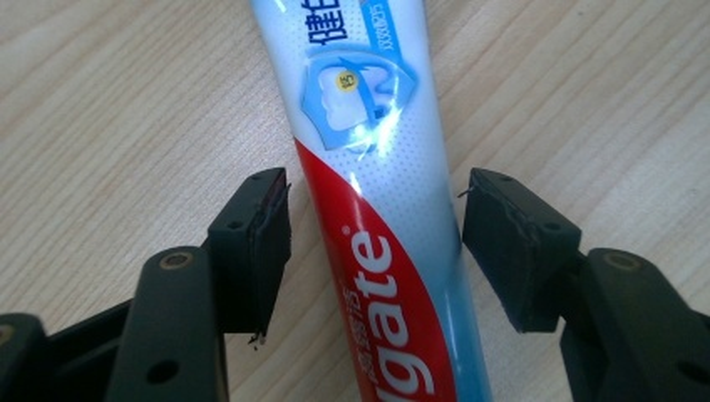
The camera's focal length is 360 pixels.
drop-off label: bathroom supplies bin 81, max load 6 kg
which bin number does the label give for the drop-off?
the label says bin 81.
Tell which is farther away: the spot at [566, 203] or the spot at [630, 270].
The spot at [566, 203].
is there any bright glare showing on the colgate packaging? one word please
yes
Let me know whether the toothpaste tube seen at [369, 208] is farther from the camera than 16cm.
No.
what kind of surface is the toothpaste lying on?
a light wood-grain surface
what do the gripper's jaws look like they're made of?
black plastic
